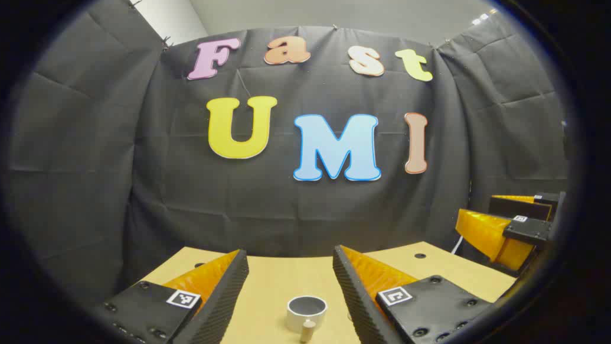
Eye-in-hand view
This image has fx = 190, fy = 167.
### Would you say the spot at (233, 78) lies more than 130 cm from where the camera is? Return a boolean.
false

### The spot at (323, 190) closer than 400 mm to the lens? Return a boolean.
false

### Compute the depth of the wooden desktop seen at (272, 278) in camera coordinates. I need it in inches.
21.2 in.

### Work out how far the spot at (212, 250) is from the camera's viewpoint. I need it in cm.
It's about 70.4 cm away.

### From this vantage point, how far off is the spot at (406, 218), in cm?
It's roughly 74.2 cm from the lens.

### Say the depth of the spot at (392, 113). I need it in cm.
The camera is 75.7 cm from the spot at (392, 113).

